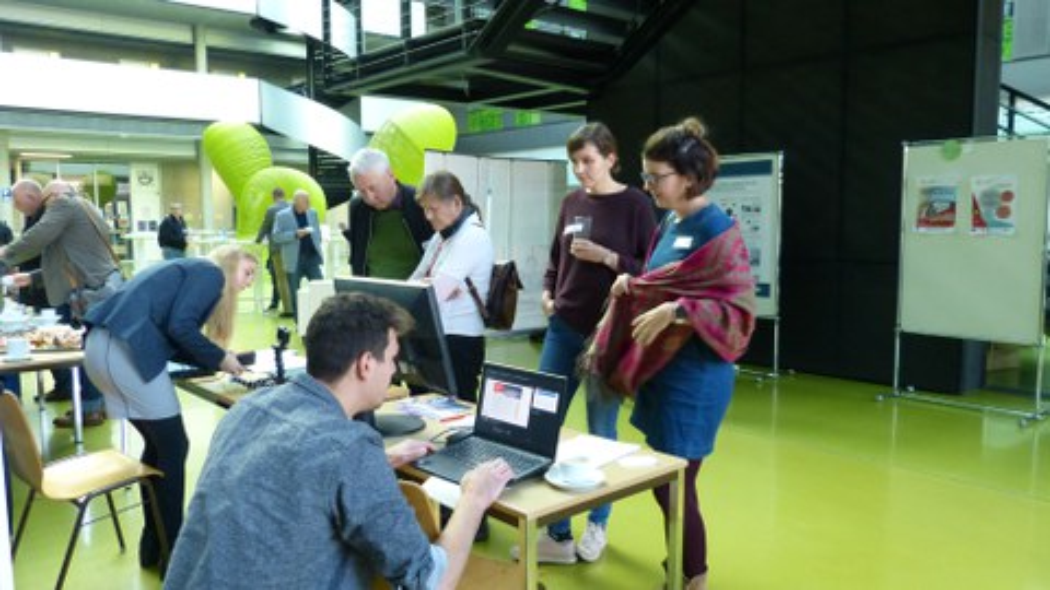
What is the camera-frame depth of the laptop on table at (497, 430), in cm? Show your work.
Opposite edges: (416, 462), (554, 462)
Physical size parallel to the image plane ≈ 32.9 cm
Size in the image = 554 − 416 = 138 px
Focal length ≈ 770 px
Depth = focal length × physical size / size in the image = 770 × 32.9 / 138 = 183.6 cm
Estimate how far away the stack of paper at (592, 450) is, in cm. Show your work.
Opposite edges: (559, 442), (635, 452)
Physical size parallel to the image plane ≈ 19.2 cm
Size in the image = √((635 − 559)² + (452 − 442)²) = 77 px
Depth = focal length × physical size / size in the image = 770 × 19.2 / 77 = 192.0 cm
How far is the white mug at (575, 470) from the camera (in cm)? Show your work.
Opposite edges: (562, 468), (596, 470)
Physical size parallel to the image plane ≈ 7.8 cm
Size in the image = √((596 − 562)² + (470 − 468)²) = 34 px
Depth = focal length × physical size / size in the image = 770 × 7.8 / 34 = 176.6 cm
